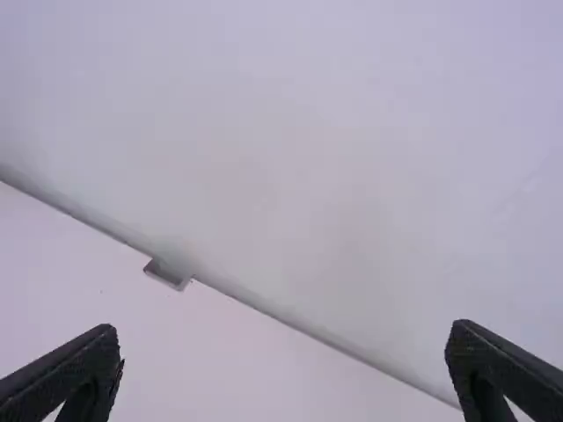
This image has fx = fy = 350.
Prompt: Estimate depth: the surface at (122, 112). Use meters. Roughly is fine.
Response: 0.44m

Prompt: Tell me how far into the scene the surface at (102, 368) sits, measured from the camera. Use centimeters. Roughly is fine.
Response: 9cm

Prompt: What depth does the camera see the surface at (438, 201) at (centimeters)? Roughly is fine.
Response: 37cm

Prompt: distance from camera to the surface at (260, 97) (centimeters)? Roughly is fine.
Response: 37cm

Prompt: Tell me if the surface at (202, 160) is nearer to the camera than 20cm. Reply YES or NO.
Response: NO

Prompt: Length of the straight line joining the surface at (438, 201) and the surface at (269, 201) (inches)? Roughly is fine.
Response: 8in

